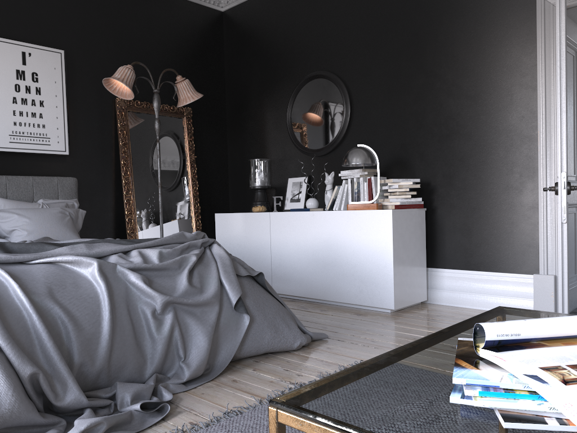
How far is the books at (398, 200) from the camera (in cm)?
455.2
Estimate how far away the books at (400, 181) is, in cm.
454.2
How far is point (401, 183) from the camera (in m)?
4.555
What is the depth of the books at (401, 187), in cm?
455.1
